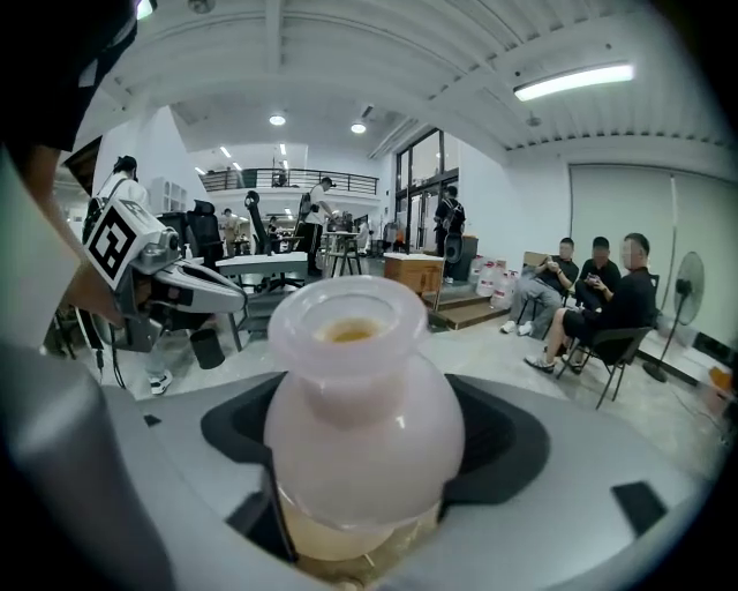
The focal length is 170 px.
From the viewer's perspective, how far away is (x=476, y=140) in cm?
199.1

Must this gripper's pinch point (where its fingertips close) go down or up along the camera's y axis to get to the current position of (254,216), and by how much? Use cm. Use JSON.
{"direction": "up", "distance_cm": 81.0}

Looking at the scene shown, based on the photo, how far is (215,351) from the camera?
105.3cm

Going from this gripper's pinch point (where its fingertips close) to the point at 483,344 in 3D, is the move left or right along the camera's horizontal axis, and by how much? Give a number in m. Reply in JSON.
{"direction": "right", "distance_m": 1.162}

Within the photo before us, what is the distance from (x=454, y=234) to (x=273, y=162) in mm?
7269

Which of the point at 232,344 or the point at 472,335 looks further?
the point at 472,335

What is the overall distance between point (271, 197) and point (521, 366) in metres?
8.06

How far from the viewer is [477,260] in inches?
115.18

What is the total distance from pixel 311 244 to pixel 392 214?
4771mm

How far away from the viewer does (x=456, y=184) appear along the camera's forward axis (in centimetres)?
392.0

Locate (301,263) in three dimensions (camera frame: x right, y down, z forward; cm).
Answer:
(-53.7, -20.4, 129.1)

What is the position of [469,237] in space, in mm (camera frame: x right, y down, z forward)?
(1881, -1006, 2988)

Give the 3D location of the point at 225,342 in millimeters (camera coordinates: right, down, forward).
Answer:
(-1429, 513, 1385)

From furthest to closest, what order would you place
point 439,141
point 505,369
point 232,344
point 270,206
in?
point 270,206 > point 439,141 > point 232,344 > point 505,369

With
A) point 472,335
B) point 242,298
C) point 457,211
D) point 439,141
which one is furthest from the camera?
point 439,141

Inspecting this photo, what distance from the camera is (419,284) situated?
6.104 feet

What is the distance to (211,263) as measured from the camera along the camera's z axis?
4.508 ft

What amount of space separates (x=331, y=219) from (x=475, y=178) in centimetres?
319.9

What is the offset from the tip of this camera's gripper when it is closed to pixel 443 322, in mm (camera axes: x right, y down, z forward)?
(829, 316, 1772)

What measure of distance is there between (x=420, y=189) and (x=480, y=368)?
563.8 cm

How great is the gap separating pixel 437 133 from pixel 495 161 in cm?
302.7

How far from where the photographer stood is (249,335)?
5.091 ft

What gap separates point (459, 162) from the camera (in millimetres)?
3315

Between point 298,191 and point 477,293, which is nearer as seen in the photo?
point 477,293

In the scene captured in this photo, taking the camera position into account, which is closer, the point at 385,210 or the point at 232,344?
the point at 232,344

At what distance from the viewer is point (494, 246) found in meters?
3.01

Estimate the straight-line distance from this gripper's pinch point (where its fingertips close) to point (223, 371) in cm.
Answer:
157.6
